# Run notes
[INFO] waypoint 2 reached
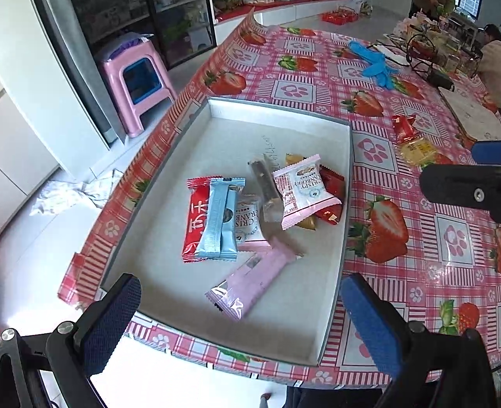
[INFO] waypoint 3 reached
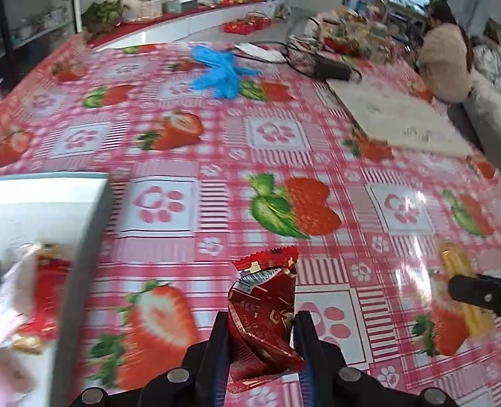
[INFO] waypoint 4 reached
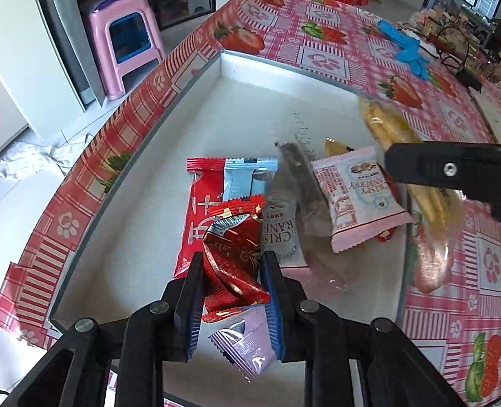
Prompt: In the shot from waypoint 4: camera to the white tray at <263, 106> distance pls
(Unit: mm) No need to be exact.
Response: Seen from the camera, the white tray at <263, 106> lies at a depth of 238 mm.

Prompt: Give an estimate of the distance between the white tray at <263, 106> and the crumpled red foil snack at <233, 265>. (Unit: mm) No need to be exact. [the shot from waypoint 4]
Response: Straight-line distance, the white tray at <263, 106> to the crumpled red foil snack at <233, 265>: 185 mm.

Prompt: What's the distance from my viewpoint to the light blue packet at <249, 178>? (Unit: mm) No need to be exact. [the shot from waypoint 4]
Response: The z-distance from the camera to the light blue packet at <249, 178> is 162 mm.

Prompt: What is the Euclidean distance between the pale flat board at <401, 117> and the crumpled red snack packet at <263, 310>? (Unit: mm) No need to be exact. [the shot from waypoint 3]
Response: Going straight from the pale flat board at <401, 117> to the crumpled red snack packet at <263, 310> covers 451 mm.

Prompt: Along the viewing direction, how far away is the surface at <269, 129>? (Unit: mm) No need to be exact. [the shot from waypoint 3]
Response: The depth of the surface at <269, 129> is 354 mm.

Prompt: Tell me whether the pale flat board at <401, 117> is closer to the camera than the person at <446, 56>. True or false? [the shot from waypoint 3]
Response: True

